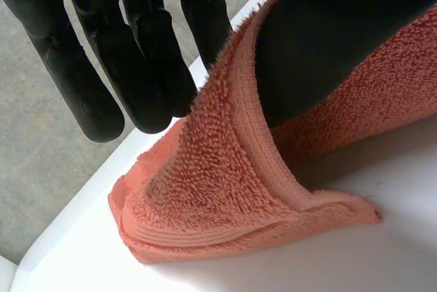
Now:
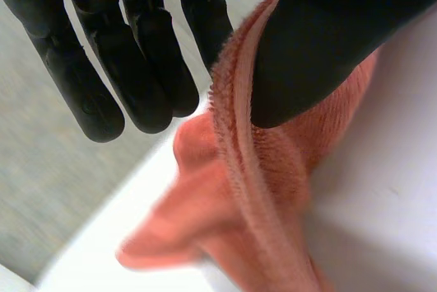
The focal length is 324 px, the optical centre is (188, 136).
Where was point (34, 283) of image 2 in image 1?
[18, 262]
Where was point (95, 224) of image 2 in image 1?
[74, 206]
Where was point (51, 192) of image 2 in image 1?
[30, 176]
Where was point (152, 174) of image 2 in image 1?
[127, 156]
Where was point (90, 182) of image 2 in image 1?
[69, 166]
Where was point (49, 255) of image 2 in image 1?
[31, 236]
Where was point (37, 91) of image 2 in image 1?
[12, 76]
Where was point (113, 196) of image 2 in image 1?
[91, 179]
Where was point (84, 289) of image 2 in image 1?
[60, 265]
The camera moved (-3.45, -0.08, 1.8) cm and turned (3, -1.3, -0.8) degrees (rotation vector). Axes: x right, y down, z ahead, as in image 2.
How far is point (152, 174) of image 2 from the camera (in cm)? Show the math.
Same point in image 1: (127, 156)
Lens distortion: small
With the camera's turn undone = (127, 156) rotated by (-3, 1.3, 0.8) degrees = (134, 172)
Shift in x = 134 - 152 = -18 px
Pixels from centre = 134 - 188 = -54 px
Depth = (focal length * move right - pixels from centre * move ahead) / shift = (324 * (-3.45) - (-54) * 1.8) / (-18) = (-1117.8 - (-97.2)) / (-18) = -1020.6 / (-18) = 56.7 cm
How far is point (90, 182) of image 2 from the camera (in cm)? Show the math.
Same point in image 1: (69, 166)
Lens distortion: small
With the camera's turn undone = (69, 166) rotated by (-3, 1.3, 0.8) degrees = (76, 181)
Shift in x = 76 - 90 = -14 px
Pixels from centre = 76 - 188 = -112 px
Depth = (focal length * move right - pixels from centre * move ahead) / shift = (324 * (-3.45) - (-112) * 1.8) / (-14) = (-1117.8 - (-201.6)) / (-14) = -916.2 / (-14) = 65.4 cm
